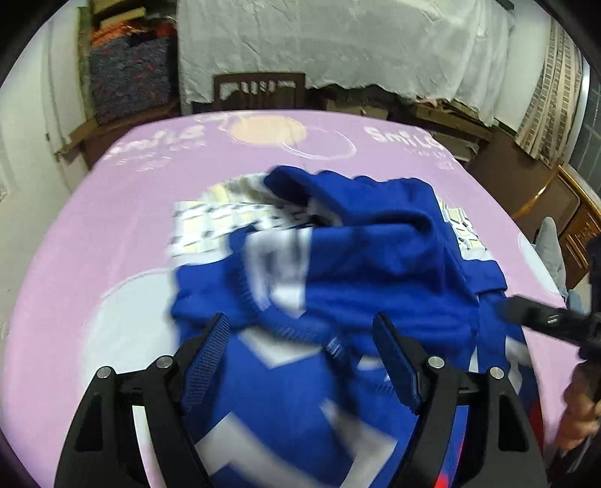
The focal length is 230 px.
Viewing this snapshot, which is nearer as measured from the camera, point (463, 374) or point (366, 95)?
point (463, 374)

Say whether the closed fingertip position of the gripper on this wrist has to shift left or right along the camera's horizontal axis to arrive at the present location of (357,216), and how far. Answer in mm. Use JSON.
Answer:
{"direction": "right", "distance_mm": 38}

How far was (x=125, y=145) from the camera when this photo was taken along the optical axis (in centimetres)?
36.4

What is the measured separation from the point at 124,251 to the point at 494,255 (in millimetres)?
486

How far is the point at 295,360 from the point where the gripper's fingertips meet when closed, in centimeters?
4.3

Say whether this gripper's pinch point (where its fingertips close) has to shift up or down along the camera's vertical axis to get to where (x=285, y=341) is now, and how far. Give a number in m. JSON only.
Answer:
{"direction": "down", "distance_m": 0.027}

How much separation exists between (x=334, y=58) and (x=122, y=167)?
3.211 feet

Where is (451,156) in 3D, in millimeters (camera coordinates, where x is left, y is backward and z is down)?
(-410, -494, -274)

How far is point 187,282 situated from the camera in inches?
6.16

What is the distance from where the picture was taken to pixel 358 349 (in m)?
0.143

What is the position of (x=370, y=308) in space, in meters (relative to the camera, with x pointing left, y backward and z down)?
(-0.047, -0.151, 0.036)

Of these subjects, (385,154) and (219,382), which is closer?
(219,382)

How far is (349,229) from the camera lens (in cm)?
14.6

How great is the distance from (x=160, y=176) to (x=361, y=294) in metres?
0.327

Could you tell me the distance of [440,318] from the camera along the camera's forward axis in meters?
0.142

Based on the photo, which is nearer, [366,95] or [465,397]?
[465,397]

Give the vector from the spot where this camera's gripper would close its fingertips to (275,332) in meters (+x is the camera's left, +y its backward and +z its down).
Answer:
(0.017, -0.017, 0.016)

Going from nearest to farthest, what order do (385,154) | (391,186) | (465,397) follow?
(465,397) < (391,186) < (385,154)

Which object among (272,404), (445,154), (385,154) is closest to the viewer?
(272,404)

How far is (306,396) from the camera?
0.133m

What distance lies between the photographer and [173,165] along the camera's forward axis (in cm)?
31.3

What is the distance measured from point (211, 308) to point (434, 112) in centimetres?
139.0

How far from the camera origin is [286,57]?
2.345 ft

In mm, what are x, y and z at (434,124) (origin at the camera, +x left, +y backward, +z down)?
(-756, -1008, -756)

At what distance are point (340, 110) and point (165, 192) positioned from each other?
1.075 metres

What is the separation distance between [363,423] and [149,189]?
1.193ft

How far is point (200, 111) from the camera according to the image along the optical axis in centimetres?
86.3
